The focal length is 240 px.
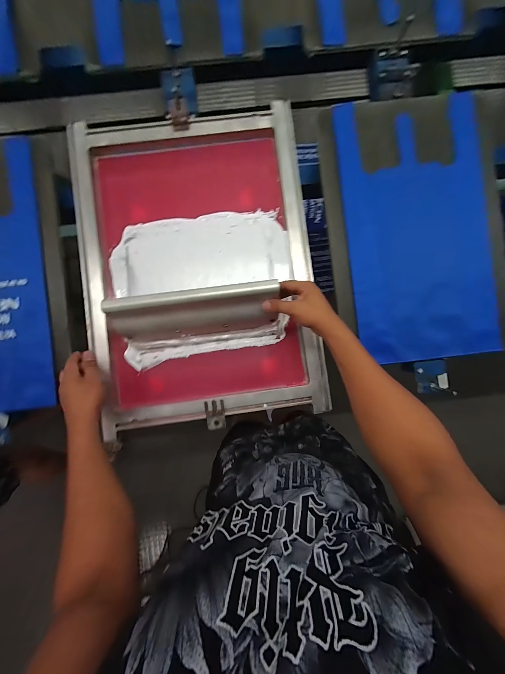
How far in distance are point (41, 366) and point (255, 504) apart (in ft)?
2.157

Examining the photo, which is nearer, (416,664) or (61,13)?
(416,664)

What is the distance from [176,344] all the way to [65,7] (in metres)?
0.828

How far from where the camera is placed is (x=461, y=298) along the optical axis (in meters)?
0.553

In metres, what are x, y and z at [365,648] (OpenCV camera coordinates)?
(0.072, 0.199, 0.157)

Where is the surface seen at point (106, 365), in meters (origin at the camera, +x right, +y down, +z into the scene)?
(-0.301, 0.058, 0.505)

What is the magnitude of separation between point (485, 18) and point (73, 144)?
0.999 metres

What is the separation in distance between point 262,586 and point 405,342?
530mm

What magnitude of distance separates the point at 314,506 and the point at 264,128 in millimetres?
700

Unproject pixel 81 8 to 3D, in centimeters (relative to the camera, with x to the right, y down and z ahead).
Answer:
(-40.5, -77.8, 58.0)

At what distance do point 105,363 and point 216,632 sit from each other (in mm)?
456

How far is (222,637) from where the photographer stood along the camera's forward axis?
17.6cm

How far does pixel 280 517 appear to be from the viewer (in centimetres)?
26.8

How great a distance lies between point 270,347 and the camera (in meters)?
0.537

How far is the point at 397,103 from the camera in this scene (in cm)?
54.7

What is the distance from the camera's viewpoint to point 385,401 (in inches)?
13.38

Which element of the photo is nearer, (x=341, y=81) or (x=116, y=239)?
(x=116, y=239)

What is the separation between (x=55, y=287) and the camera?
55.2cm

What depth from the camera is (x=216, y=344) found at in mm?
532

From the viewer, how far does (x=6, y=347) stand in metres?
0.562

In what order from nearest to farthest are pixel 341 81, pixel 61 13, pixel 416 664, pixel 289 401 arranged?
1. pixel 416 664
2. pixel 289 401
3. pixel 61 13
4. pixel 341 81

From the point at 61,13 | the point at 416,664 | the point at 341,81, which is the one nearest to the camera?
the point at 416,664
